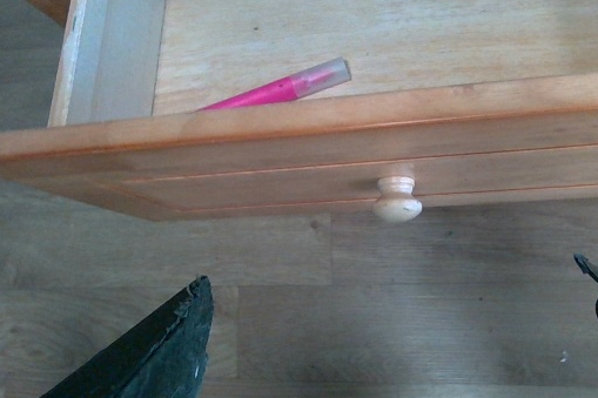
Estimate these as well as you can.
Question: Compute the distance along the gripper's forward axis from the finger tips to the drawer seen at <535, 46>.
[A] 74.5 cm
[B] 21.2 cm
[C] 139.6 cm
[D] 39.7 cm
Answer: B

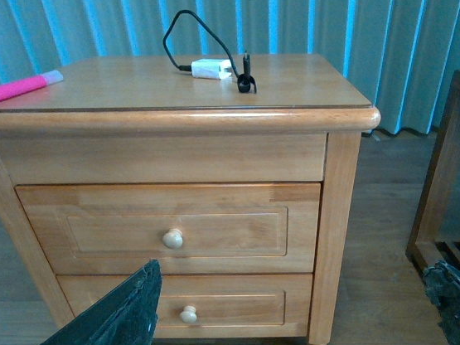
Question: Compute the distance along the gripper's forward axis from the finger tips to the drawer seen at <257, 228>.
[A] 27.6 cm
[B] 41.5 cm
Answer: A

